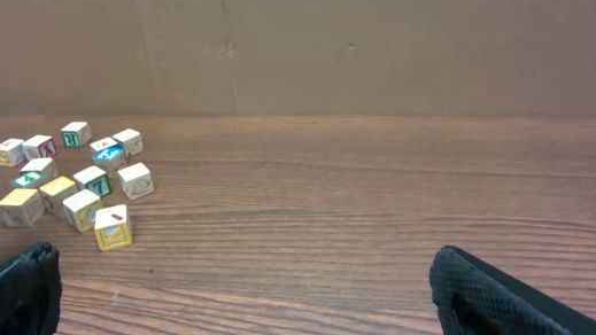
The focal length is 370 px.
If a loop walks image rows from top to bottom, which of the yellow-faced cube @ 113,230 or the blue-faced cube @ 92,179 does it hit last?
the yellow-faced cube

Is the blue-faced cube @ 92,179 most distant from the right or left edge of the photo?
right

Using the usual image convention with the origin at the top-left corner, which has a smaller row index: the blue-faced cube @ 92,179 or the yellow-faced cube @ 113,230?
the blue-faced cube

